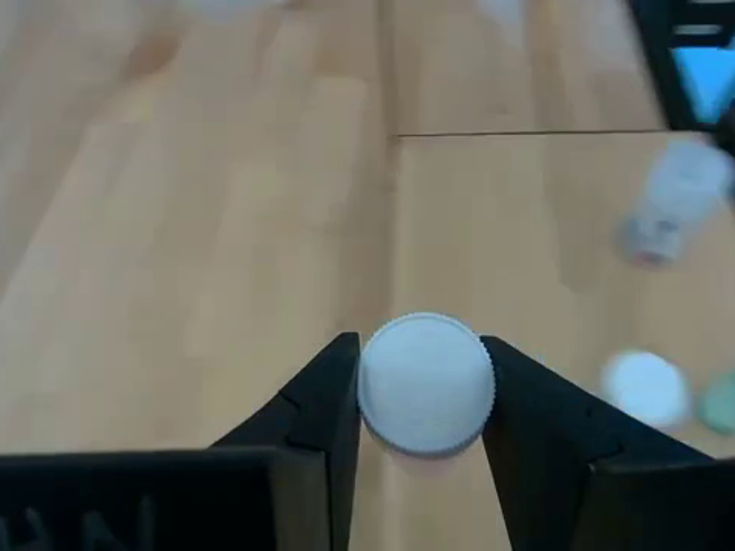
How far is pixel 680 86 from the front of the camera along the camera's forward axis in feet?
1.306

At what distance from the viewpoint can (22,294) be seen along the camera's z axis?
13.63 inches

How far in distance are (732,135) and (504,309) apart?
189 millimetres

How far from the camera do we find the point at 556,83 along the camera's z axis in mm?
416

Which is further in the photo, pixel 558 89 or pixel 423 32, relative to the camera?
pixel 423 32

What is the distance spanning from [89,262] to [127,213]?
46 millimetres

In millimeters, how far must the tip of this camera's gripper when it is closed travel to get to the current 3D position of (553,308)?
173

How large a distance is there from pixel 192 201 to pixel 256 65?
0.533 feet

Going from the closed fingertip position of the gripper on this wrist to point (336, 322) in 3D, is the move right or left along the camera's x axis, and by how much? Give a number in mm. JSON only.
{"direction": "left", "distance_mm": 32}

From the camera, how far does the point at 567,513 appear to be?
0.068 meters

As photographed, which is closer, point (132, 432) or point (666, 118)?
point (132, 432)

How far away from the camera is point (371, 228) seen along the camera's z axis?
0.352 metres

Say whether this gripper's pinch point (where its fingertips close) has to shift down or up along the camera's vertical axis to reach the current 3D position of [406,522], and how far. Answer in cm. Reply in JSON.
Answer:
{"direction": "down", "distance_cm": 8.7}

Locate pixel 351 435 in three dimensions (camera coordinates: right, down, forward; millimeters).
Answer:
(-3, 28, 85)

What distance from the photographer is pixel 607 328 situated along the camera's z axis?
25.1 centimetres

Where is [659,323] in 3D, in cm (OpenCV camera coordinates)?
(15.0, 2.5, 24.9)

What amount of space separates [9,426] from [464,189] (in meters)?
0.309

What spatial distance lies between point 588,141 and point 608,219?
62mm

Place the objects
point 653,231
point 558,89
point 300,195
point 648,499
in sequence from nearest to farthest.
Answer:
point 648,499 → point 653,231 → point 300,195 → point 558,89

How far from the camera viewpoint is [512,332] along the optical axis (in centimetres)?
25.4

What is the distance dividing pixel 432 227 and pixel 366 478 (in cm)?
14.6

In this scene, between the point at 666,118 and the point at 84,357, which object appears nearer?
the point at 84,357

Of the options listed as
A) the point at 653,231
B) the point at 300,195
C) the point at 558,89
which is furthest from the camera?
the point at 558,89

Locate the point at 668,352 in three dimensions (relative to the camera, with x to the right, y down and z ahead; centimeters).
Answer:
(14.9, 3.8, 24.1)

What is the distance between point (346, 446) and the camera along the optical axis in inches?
3.23

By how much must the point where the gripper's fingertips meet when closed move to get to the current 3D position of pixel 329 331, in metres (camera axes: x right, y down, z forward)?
(-0.036, 0.015, 0.203)

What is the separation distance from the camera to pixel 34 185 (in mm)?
399
